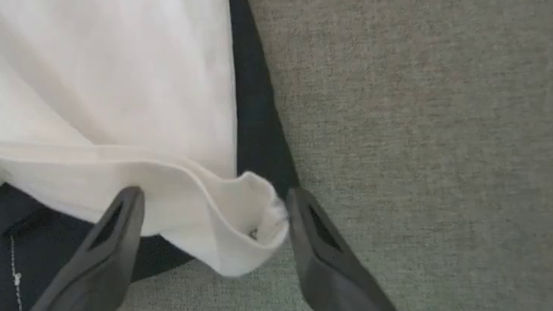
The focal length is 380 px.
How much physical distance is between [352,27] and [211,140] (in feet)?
0.221

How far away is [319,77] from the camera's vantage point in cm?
14.0

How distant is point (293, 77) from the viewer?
0.140m

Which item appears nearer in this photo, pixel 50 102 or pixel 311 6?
pixel 50 102

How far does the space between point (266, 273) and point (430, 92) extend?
3.31 inches

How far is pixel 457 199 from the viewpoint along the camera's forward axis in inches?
5.12

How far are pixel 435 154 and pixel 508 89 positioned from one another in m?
0.032

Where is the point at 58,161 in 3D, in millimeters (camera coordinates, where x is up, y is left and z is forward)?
(-2, 65, 103)

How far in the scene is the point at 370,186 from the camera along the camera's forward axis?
133 mm

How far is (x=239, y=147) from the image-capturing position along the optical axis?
13.0 cm

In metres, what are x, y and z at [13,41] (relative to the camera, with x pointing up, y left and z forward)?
(0.042, 0.096, 0.123)

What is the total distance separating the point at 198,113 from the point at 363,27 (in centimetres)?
6.8

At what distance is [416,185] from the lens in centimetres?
13.2

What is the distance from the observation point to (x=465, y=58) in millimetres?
138

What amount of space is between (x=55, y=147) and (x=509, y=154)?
0.468ft

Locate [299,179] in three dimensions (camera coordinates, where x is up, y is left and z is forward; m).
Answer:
(-0.008, -0.008, 0.136)

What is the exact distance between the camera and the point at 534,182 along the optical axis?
12.9cm

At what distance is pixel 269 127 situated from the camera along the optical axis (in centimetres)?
13.5

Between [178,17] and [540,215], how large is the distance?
0.131m
